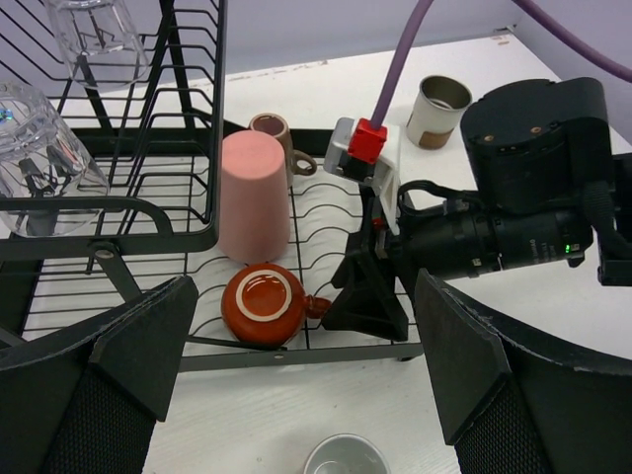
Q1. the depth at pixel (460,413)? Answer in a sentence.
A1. Pixel (460,413) is at a depth of 0.103 meters.

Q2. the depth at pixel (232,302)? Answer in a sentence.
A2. Pixel (232,302) is at a depth of 0.347 meters.

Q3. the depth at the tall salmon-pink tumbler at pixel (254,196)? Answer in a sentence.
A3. The tall salmon-pink tumbler at pixel (254,196) is at a depth of 0.346 meters.

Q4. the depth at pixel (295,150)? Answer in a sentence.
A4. Pixel (295,150) is at a depth of 0.466 meters.

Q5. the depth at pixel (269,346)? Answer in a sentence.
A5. Pixel (269,346) is at a depth of 0.349 meters.

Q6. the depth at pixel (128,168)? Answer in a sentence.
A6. Pixel (128,168) is at a depth of 0.490 meters.

